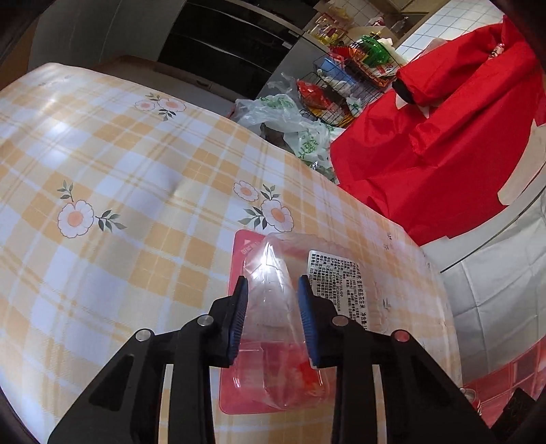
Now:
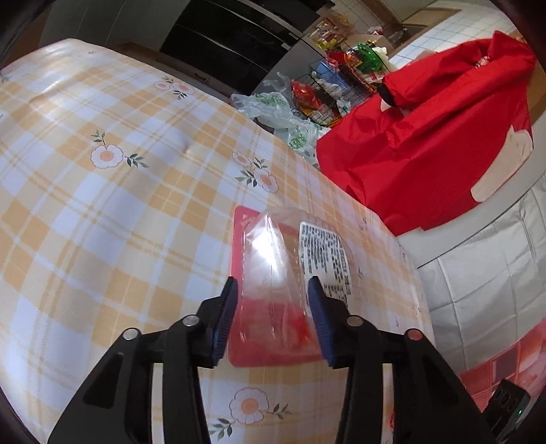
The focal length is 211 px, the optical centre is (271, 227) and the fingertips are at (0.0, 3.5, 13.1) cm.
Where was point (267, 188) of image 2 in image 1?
[279, 227]
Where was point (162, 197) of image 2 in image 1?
[146, 270]
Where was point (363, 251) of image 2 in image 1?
[389, 276]
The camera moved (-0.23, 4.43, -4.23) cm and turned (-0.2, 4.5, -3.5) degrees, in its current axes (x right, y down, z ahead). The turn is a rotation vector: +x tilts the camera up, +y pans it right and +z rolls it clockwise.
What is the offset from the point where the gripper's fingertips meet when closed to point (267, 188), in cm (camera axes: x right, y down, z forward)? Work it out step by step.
Same point in image 1: (279, 227)
Lens distortion: small
Corrected for the turn = (279, 227) rotated by (0.2, -4.5, 3.5) degrees = (262, 226)
Shift in y = 226 - 188 = 38 px
Pixels from centre = 226 - 227 = -1 px
Depth = (focal length · move down - pixels from centre · move ahead) / shift = (211 · 4.43 - (-1) · (-4.23)) / 38 = (934.73 - 4.23) / 38 = 930.5 / 38 = 24.5 cm
Right of the camera = (x - centre x) · depth / focal length = (267 - 271) · 24.5 / 211 = -0.5 cm
Down from the camera = (y - centre y) · depth / focal length = (188 - 227) · 24.5 / 211 = -4.5 cm
Offset = (right, down, depth) - fingertips = (-0.5, -4.5, 24.5) - (0.0, 3.5, 13.1) = (-0.5, -8.0, 11.4) cm
Would the fingertips close on that exact spot? no
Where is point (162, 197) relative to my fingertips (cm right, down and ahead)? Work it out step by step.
Same point in image 1: (146, 270)
Lens distortion: too large to triangulate
Estimated depth ≈ 14.7 cm
Right of the camera ≈ -8.5 cm
Down from the camera ≈ -2.3 cm
Offset = (right, down, depth) - fingertips = (-8.5, -2.3, 14.7) - (0.0, 3.5, 13.1) = (-8.5, -5.8, 1.6) cm
Would the fingertips close on that exact spot? no
